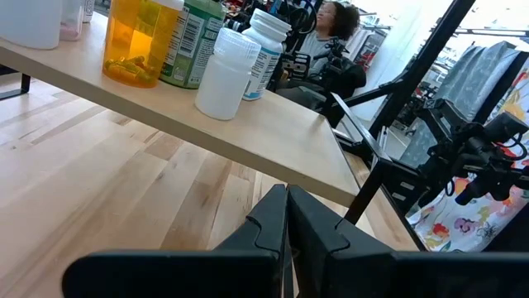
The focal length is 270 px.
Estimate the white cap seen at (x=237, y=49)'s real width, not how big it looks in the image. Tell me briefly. Probably around 3.1 cm.
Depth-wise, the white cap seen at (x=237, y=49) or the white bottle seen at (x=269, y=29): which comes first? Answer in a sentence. It's the white cap.
